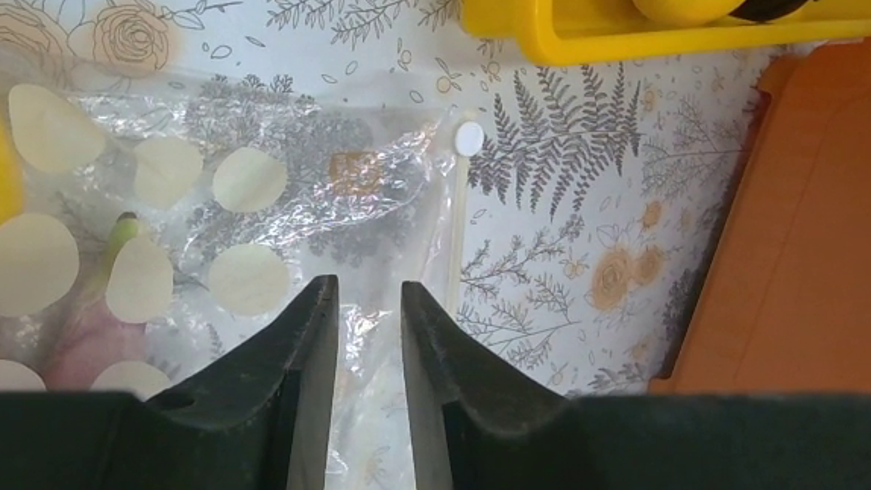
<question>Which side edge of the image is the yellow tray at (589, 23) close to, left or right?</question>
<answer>right</answer>
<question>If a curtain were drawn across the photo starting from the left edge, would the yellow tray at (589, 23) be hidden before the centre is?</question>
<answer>no</answer>
